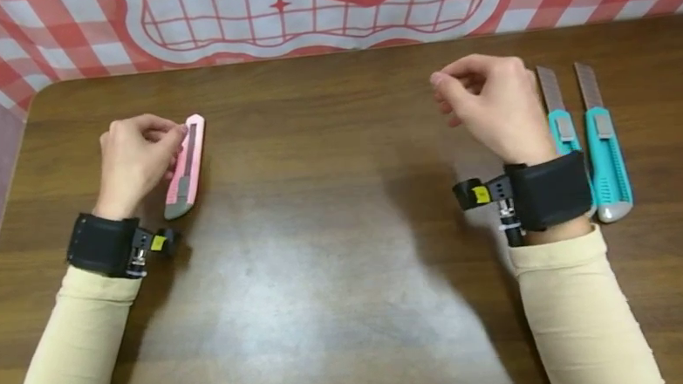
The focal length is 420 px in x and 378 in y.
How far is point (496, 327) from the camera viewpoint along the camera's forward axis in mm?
439

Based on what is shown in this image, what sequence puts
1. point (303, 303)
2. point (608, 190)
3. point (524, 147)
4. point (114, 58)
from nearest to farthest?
1. point (524, 147)
2. point (303, 303)
3. point (608, 190)
4. point (114, 58)

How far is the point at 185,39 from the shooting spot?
539 mm

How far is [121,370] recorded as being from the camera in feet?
1.340

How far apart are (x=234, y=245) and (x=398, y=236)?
18.5 centimetres

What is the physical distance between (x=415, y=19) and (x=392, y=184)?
247mm

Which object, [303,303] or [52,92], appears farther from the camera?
[52,92]

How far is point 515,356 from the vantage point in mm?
430

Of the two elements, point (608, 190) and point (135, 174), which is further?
point (608, 190)

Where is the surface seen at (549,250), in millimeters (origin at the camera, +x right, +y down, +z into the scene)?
(160, 51, 353)

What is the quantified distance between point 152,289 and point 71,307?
108 millimetres

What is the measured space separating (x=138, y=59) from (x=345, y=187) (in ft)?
1.150

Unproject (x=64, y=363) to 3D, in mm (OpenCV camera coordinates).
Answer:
(-233, 160, 330)

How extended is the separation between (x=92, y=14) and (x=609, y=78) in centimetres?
63.8

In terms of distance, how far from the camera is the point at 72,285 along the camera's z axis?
34.7cm

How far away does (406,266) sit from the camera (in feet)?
1.532

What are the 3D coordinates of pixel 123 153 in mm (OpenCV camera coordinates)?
(-209, -41, 383)

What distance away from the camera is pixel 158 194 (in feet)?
1.583

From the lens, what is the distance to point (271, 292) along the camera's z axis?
1.485 feet

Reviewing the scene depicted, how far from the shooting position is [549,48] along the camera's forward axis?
0.595 m

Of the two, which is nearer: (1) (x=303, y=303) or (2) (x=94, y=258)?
(2) (x=94, y=258)

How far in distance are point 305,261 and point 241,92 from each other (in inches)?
10.92

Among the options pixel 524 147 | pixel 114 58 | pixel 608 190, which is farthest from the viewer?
pixel 114 58
